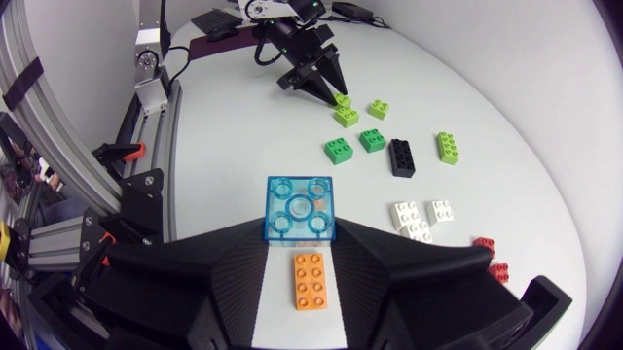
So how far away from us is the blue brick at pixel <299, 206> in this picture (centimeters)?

10.6

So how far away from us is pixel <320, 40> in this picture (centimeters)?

33.6

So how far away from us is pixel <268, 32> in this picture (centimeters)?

33.1

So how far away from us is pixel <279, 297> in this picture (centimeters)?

21.1

